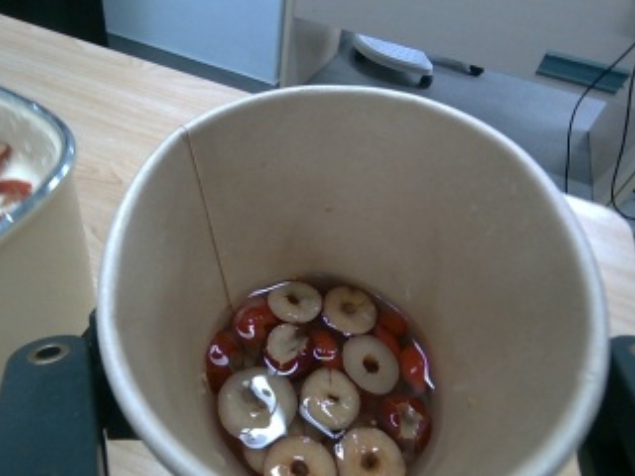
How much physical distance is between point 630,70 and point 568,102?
2.895 feet

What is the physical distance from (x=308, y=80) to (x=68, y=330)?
1.789 m

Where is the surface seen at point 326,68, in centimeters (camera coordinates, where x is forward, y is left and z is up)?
(191.8, -3.6, 75.4)

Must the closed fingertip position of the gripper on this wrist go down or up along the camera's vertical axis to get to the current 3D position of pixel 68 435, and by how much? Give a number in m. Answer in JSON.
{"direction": "down", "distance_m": 0.018}

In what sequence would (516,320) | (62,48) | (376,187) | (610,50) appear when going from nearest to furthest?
(516,320), (376,187), (62,48), (610,50)

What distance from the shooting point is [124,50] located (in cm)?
172.8

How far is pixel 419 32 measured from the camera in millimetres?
1326

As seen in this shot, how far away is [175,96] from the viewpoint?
0.429 m

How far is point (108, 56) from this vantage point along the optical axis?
0.469 metres

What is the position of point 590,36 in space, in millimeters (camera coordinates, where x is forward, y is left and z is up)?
(1172, -707, 525)

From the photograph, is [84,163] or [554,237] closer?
[554,237]

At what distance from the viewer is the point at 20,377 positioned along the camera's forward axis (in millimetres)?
59

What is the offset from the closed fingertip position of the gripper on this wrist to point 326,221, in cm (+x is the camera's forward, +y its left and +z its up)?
(1.8, -0.2, 1.2)

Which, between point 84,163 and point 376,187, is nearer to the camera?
point 376,187

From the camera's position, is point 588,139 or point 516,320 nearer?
point 516,320

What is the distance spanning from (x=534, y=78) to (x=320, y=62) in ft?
2.929

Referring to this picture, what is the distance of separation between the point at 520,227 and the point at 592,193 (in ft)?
5.502

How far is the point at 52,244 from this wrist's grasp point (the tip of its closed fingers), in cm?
9.2

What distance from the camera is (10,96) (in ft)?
0.520

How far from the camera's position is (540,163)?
1.597 metres

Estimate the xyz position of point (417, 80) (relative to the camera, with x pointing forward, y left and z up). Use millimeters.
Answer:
(1943, -439, 700)

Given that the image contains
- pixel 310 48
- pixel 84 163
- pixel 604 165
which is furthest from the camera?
pixel 310 48

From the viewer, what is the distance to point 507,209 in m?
0.089

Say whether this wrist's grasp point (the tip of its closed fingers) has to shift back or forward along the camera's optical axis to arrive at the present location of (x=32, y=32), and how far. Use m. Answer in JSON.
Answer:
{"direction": "forward", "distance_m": 0.375}

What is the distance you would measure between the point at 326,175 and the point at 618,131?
5.614ft

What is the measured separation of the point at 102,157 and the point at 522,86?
7.018ft

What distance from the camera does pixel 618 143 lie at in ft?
4.735
